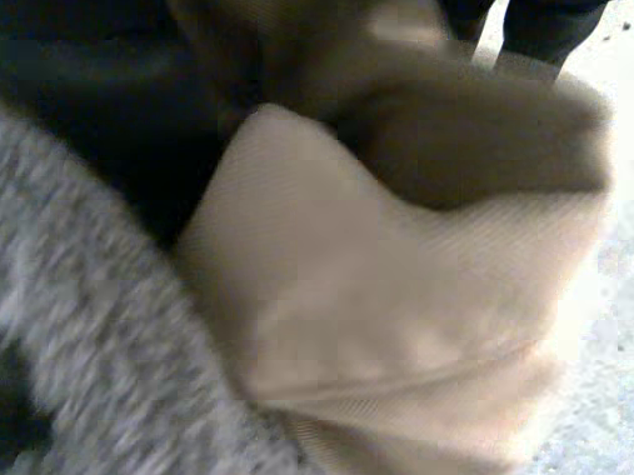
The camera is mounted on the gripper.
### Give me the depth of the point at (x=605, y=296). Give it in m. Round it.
I'd estimate 0.49 meters.

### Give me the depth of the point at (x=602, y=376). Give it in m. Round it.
I'd estimate 0.49 meters.

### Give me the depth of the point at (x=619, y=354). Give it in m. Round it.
I'd estimate 0.49 meters.

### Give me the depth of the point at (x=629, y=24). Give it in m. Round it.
I'd estimate 0.48 meters.

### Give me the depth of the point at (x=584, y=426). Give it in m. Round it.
I'd estimate 0.49 meters.

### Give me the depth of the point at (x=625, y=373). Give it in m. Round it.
I'd estimate 0.49 meters.

